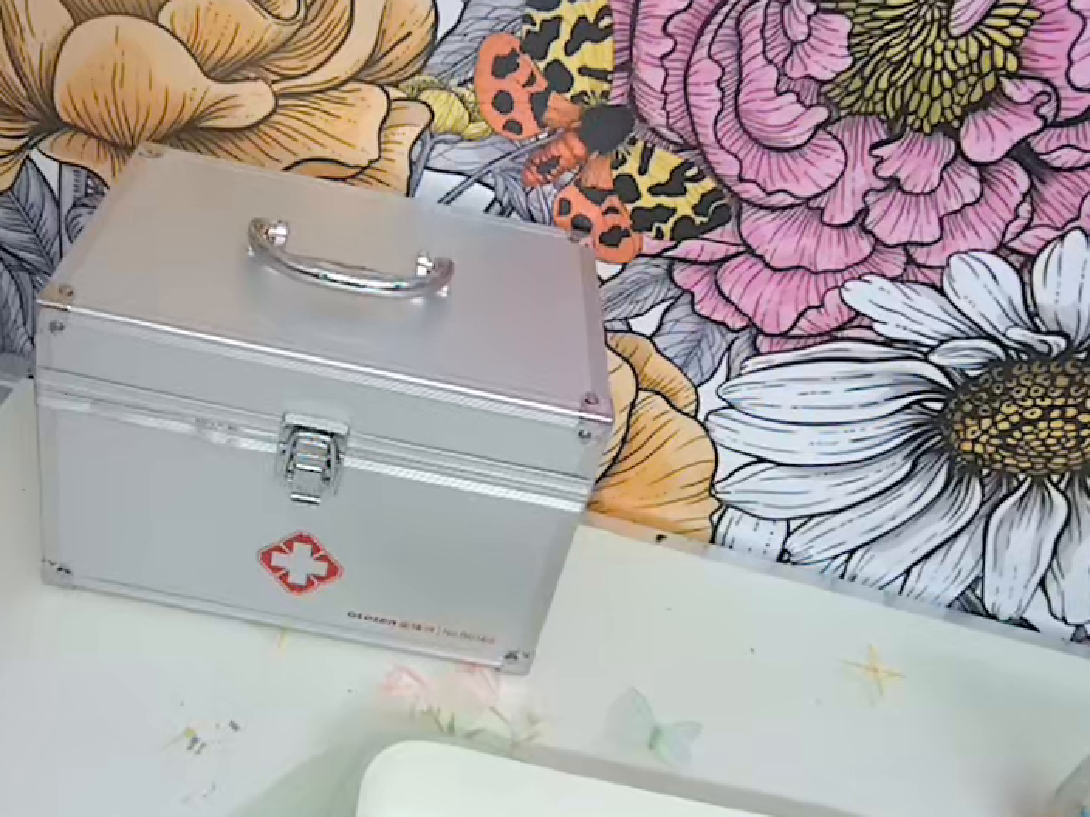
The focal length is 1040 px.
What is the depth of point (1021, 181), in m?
0.514
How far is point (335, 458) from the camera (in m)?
0.463
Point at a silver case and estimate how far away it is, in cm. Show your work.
Pixel: (212, 365)
Endpoints: (37, 349), (599, 464)
Size in pixels = sqrt((599 - 37)^2 + (464 - 349)^2) = 574 px
Real size: about 24.8 cm
Depth = focal length * real size / size in pixels = 1040 * 24.8 / 574 = 44.9 cm
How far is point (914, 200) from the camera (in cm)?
52.8
